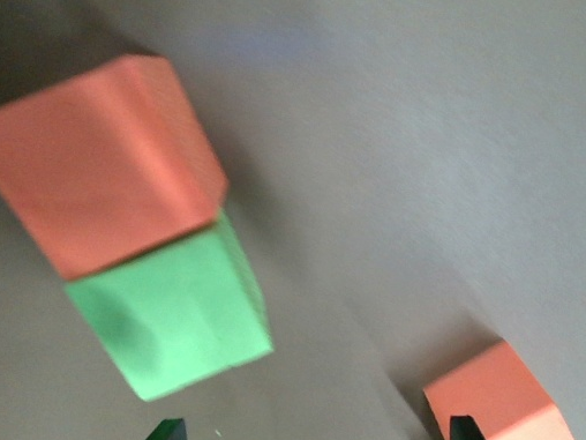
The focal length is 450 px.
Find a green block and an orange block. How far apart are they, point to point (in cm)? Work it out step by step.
Green block: pixel (178, 315), depth ≈ 17.5 cm
Orange block: pixel (100, 159), depth ≈ 14.9 cm
Difference in the image plane ≈ 5.8 cm
Depth difference = 17.5 - 14.9 = 2.6 cm
Distance = √(difference in the image plane² + depth difference²) = √(5.8² + 2.6²) = 6.4 cm
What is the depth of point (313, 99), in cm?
20.8
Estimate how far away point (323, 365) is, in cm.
27.0
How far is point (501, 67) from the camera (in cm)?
21.6
